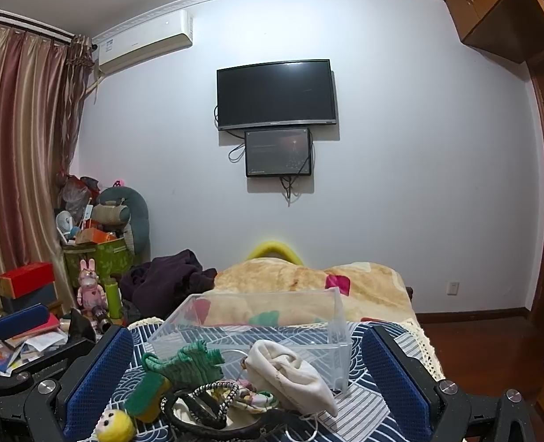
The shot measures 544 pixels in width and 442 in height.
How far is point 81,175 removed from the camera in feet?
6.354

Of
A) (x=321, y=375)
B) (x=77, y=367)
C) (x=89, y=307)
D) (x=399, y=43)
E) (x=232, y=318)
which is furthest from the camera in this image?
(x=399, y=43)

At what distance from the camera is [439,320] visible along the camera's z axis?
1.606 meters

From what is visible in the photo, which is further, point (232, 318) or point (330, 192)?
point (330, 192)

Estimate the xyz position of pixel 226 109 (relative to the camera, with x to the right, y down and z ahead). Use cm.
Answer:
(-27.7, -71.7, 163.3)

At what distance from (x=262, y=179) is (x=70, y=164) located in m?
1.643

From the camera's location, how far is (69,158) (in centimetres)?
180.0

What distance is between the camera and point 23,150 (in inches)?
50.23

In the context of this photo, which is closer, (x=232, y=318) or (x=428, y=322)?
(x=232, y=318)

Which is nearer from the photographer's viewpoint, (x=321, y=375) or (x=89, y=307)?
(x=321, y=375)

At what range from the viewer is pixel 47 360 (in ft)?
0.279

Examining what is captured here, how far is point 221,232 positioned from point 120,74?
5.271 feet

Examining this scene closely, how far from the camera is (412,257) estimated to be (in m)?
1.617

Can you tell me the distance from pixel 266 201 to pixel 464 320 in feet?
5.573

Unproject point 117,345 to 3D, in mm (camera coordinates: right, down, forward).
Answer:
(-59, 47, 85)

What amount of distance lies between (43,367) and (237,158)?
1.719 meters

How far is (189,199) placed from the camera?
181.1cm

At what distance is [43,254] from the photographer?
1380 millimetres

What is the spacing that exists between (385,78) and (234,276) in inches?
61.11

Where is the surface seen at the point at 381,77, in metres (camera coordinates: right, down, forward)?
(0.730, -0.956, 1.517)

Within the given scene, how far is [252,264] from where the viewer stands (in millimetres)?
1013

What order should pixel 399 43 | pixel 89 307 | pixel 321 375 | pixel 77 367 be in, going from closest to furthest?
pixel 77 367
pixel 321 375
pixel 89 307
pixel 399 43

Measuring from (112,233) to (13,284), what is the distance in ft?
3.299
